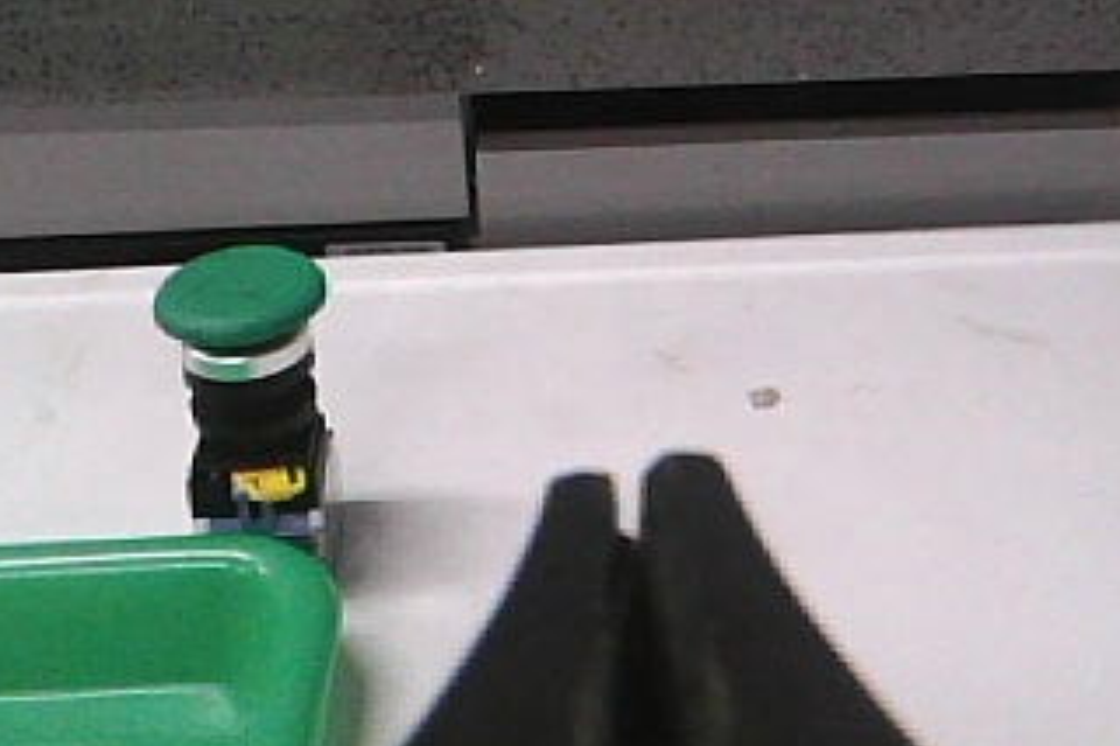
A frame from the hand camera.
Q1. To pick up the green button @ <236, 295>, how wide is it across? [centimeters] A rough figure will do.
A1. About 4 cm

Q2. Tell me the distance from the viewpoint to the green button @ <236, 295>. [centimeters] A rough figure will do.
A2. About 38 cm

